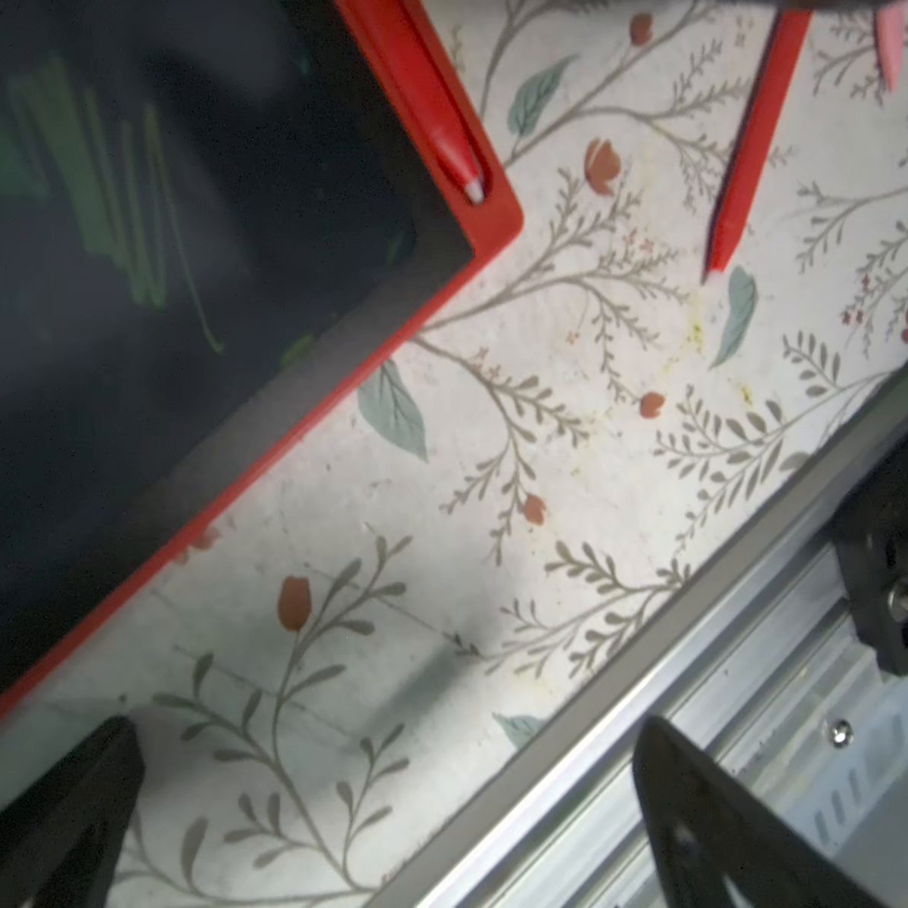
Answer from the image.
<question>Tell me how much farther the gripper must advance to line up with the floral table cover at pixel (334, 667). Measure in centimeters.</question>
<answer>1.7 cm.</answer>
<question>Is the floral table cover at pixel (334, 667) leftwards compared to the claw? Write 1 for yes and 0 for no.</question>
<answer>1</answer>
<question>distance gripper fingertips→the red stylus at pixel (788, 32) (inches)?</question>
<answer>7.6 in.</answer>
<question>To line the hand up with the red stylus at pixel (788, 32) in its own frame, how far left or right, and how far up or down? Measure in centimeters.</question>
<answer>10.8 cm to the right, 12.0 cm up.</answer>
